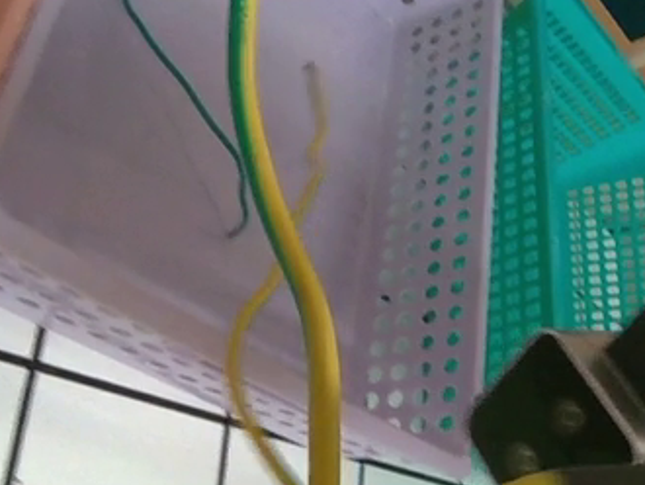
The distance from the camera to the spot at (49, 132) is 0.315 meters.
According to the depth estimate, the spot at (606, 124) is 0.650 meters from the camera.
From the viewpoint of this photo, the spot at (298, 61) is 0.453 meters away.
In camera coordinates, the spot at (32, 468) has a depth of 0.278 meters.
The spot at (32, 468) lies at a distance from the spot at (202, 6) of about 0.242 meters.
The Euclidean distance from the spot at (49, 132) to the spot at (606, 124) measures 0.486 meters.
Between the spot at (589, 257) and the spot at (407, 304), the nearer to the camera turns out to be the spot at (407, 304).
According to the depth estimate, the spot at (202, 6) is 0.401 meters from the camera.
